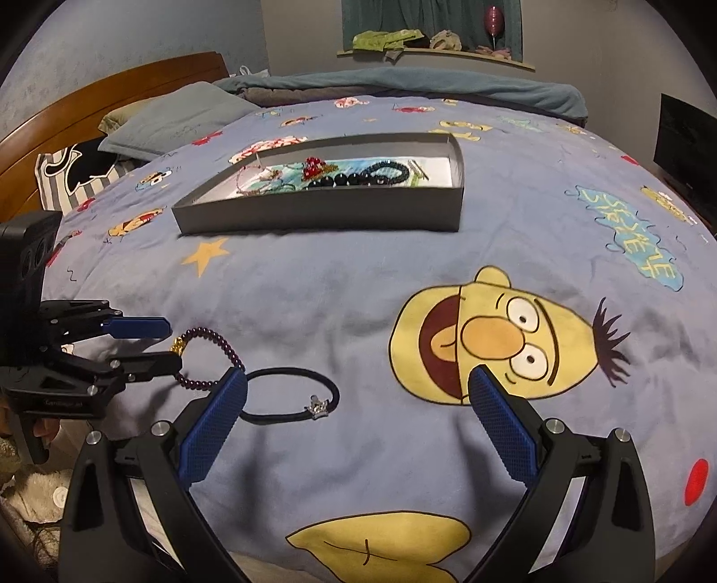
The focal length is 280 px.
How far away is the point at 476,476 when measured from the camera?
0.330ft

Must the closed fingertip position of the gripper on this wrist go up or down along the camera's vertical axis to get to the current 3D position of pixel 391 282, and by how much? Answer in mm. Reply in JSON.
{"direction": "up", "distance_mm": 43}

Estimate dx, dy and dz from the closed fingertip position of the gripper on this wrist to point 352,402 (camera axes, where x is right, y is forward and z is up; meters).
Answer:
(-0.002, 0.012, -0.022)

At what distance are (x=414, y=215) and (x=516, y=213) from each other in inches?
3.90

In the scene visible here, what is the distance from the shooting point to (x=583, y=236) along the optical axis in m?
0.177

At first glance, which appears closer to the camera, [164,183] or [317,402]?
[317,402]

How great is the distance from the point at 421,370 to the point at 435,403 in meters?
0.020

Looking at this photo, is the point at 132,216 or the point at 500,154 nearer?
the point at 500,154

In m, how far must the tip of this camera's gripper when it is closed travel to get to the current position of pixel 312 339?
0.046

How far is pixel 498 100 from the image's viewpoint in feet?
2.694

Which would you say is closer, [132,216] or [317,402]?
[317,402]

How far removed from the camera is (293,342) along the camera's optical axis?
16.8cm

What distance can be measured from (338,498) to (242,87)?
163.3 cm

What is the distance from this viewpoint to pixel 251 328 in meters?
0.177

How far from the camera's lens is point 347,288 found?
0.559 feet

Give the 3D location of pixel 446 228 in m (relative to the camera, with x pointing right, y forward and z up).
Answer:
(0.065, 0.185, 0.047)

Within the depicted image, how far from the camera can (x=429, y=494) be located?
0.101m

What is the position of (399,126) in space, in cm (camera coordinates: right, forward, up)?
(9.4, 50.7, 35.9)

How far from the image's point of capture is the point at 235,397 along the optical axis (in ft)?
0.323

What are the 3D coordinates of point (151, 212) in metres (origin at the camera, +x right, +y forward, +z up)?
(-0.341, 0.356, 0.136)

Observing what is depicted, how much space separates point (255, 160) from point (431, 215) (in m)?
0.322

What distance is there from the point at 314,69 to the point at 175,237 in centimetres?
241.8

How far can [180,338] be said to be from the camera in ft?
0.611

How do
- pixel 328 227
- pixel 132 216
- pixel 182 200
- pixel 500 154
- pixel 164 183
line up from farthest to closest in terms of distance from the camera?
pixel 164 183 > pixel 132 216 > pixel 500 154 > pixel 182 200 > pixel 328 227

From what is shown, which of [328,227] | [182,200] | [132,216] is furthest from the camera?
[132,216]

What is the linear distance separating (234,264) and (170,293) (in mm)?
71

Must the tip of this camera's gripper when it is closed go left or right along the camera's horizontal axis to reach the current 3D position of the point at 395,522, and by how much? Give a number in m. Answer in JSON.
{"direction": "right", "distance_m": 0.018}
